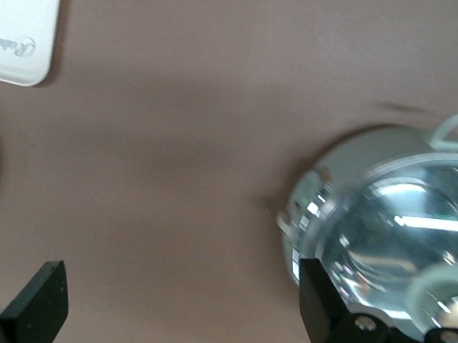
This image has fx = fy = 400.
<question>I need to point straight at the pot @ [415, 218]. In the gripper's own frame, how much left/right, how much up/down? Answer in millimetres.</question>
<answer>Go 240 mm to the right and 77 mm down.</answer>
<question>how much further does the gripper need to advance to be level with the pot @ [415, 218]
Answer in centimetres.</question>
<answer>Around 26.1 cm forward.</answer>
